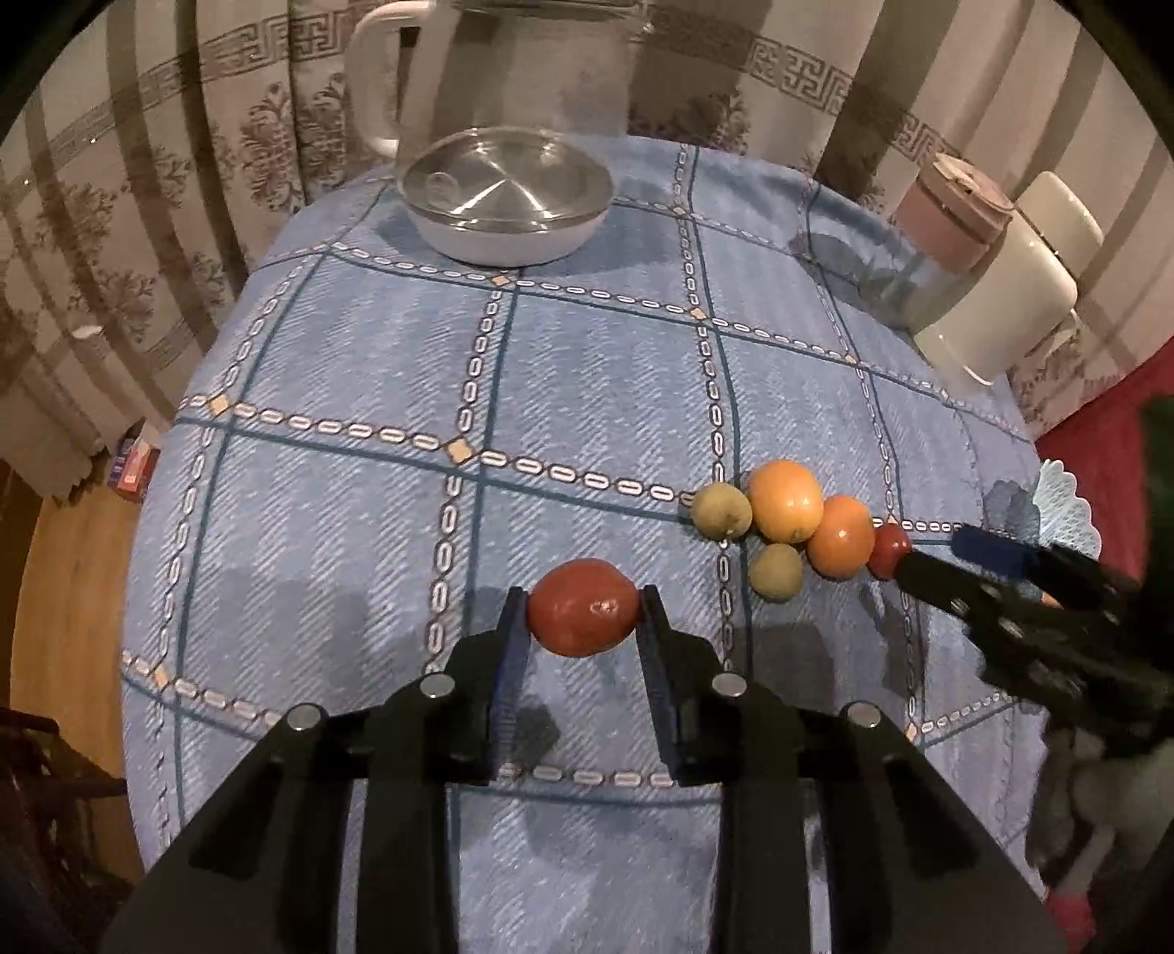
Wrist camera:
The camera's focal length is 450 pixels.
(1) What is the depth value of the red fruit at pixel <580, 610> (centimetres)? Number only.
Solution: 11.1
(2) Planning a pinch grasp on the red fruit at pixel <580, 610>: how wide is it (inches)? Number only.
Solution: 1.1
